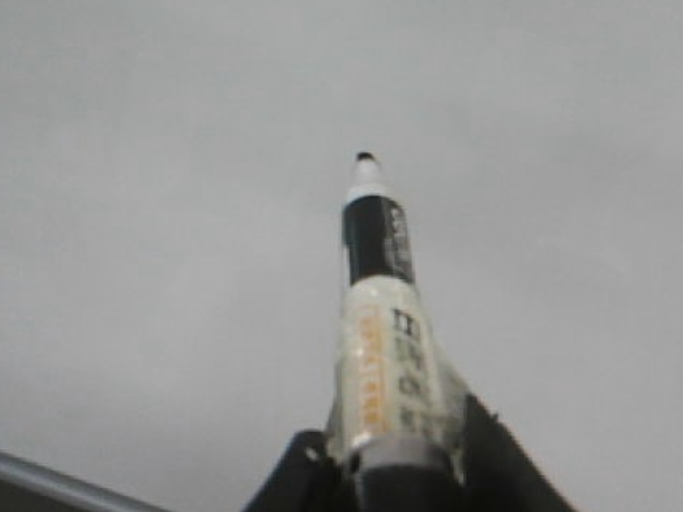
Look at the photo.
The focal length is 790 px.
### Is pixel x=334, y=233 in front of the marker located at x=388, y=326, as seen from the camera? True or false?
False.

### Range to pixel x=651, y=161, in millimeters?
It's about 277 mm away.

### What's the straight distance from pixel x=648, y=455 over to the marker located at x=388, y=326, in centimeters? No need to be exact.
My estimate is 24 cm.

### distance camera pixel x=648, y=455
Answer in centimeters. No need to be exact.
32 cm from the camera.

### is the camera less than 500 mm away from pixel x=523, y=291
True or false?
True.

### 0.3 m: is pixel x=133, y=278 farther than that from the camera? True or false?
True.

